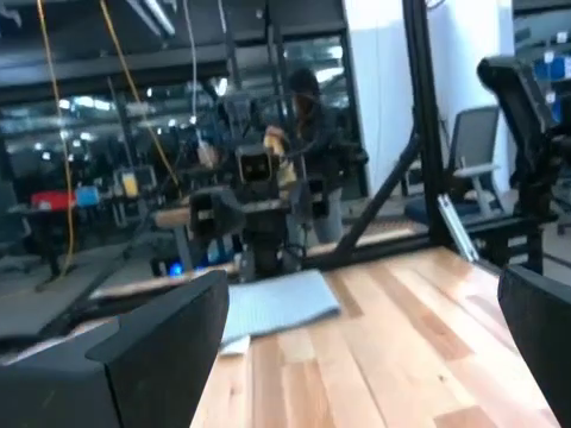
(1) I'd like the distance from the camera to the spot at (289, 313). Reply in plain English.
Solution: Its depth is about 0.60 m.
(2) For this image, is the camera closer to the spot at (446, 404) or not, when compared with the spot at (49, 67)? True or false?
Solution: true
(3) What's the range from the camera to the spot at (532, 104)? Reply in plain English.
Solution: 0.74 m.
(4) Tell me the distance from the viewpoint to the spot at (378, 94). Reply in plain English.
Solution: 5.01 m or so.
(5) how far away is the spot at (45, 226) from the camera in this shot
Reply in plain English.
Solution: Approximately 4.33 m.
(6) depth of the spot at (221, 37)
Reply in plain English.
Solution: About 4.95 m from the camera.
(7) Estimate how far the spot at (45, 226) lies from the spot at (221, 37) in the physical scene. Reply in plain English.
Solution: It's about 2.98 m.
